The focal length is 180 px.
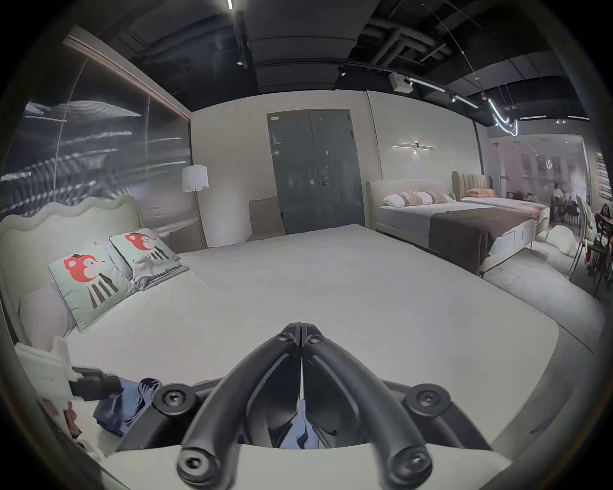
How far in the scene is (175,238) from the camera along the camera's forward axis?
74.89 inches

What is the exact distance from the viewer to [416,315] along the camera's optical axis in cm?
34.2

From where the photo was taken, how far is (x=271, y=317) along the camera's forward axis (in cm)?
42.7

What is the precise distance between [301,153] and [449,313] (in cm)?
292.2

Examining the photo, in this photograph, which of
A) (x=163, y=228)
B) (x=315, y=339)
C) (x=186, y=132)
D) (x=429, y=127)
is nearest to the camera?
(x=315, y=339)

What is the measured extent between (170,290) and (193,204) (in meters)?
2.373

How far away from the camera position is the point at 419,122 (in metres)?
2.693

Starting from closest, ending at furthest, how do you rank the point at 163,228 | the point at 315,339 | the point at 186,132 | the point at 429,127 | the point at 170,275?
the point at 315,339, the point at 170,275, the point at 163,228, the point at 186,132, the point at 429,127

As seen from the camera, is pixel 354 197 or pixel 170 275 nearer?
pixel 170 275

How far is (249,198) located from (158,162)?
4.937 feet

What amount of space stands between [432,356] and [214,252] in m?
1.332

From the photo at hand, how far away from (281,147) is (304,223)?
4.291 ft

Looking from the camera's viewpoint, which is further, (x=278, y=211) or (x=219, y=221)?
(x=219, y=221)

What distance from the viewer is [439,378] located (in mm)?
182

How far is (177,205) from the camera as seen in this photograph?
2.029 metres

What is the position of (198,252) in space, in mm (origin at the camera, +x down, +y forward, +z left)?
(54, 1270, 856)

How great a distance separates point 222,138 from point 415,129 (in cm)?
363.6

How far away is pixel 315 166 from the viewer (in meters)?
2.773

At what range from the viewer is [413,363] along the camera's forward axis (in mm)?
229

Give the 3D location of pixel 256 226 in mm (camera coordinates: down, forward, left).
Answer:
(-238, 2100, 597)

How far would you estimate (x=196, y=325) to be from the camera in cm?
40.0

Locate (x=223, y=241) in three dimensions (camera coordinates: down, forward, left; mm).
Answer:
(-84, 2841, 1396)
